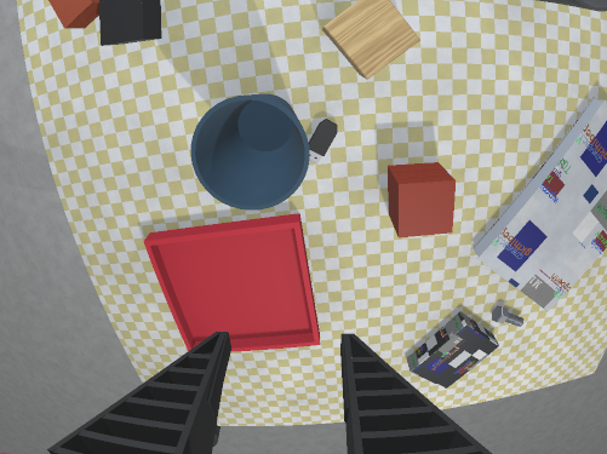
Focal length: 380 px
How far ahead along the tool axis is the plug near (321, 139) from the TCP?
23.1 centimetres
Determine the vertical component, in the gripper camera image, of the block near (78, 1)'s offset from the gripper's pointing line.
13.6 centimetres up
For alignment with the cube near (371, 33), how should the TCP move across and up or down in its own frame?
4.6 centimetres right, 8.8 centimetres up
Give the end-effector-frame move to pixel (176, 69), all three parts.
11.1 centimetres left, 6.5 centimetres up, 23.9 centimetres forward
How far left/right must the TCP travel to sit in line with the cup near (250, 151)?
4.8 centimetres left
Estimate the straight-line distance from the gripper tips to the tray near (238, 282).
28.8 centimetres
